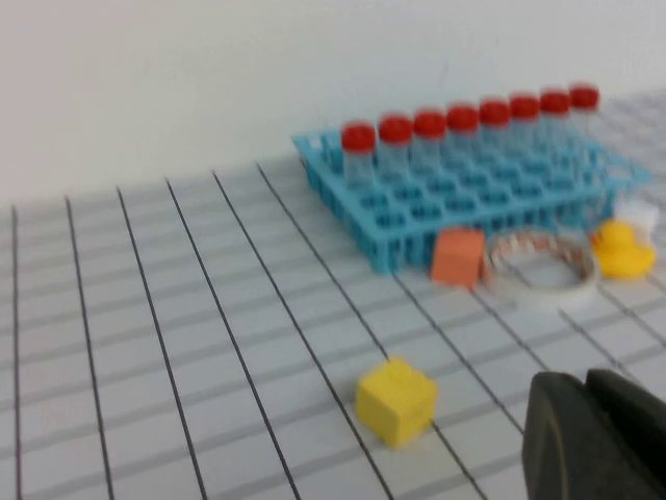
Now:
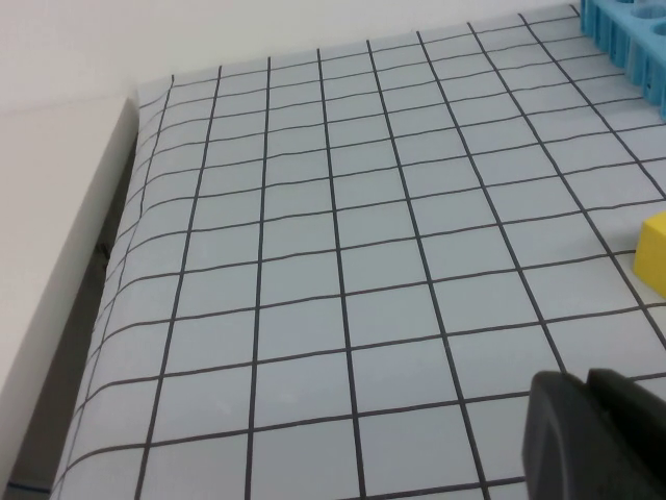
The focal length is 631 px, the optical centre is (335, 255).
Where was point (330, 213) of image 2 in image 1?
[89, 382]
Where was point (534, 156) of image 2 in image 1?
[275, 307]
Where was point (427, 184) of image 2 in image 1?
[183, 342]
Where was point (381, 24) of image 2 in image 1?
[131, 172]
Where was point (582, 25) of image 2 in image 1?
[309, 180]
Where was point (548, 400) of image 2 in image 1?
on the gripper
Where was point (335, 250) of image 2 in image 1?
[96, 424]
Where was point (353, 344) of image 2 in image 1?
out of view
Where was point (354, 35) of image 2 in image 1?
[105, 183]
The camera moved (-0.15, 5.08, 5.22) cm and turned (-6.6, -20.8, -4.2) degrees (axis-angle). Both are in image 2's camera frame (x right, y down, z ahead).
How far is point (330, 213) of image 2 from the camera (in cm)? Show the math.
Match in image 1: (89, 382)
Lens distortion: small
Corrected for the turn = (89, 382) rotated by (6.6, 20.8, 4.2) degrees = (326, 292)
Disparity in y = 292 - 213 = 79 px
Pixels from centre = 292 - 255 = 37 px
Depth = (focal length * move down - pixels from centre * move ahead) / disparity = (631 * 5.08 - 37 * 5.22) / 79 = (3205.48 - 193.14) / 79 = 3012.34 / 79 = 38.1 cm
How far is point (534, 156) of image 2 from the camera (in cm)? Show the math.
Match in image 1: (275, 307)
Lens distortion: small
Corrected for the turn = (275, 307) rotated by (6.6, 20.8, 4.2) degrees = (507, 238)
Disparity in y = 238 - 156 = 82 px
Pixels from centre = 238 - 255 = -17 px
Depth = (focal length * move down - pixels from centre * move ahead) / disparity = (631 * 5.08 - (-17) * 5.22) / 82 = (3205.48 - (-88.74)) / 82 = 3294.22 / 82 = 40.2 cm
